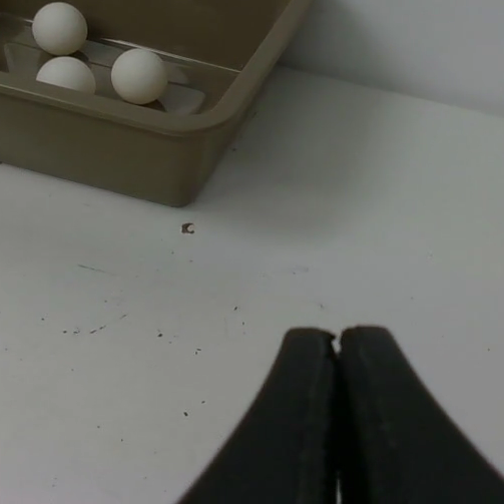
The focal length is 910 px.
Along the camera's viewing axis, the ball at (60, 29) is 68 centimetres out.
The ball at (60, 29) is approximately 4 centimetres in width.
